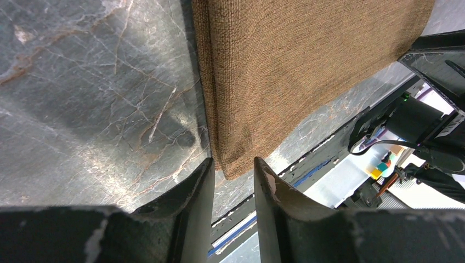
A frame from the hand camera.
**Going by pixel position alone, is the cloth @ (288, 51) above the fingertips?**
Yes.

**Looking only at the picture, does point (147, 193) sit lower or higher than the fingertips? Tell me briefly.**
In the picture, point (147, 193) appears lower than the fingertips.

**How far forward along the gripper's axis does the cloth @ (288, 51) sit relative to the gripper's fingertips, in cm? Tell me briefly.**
Estimated 4.6cm.

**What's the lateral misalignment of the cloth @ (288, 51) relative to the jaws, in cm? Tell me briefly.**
That's 3.3cm right.

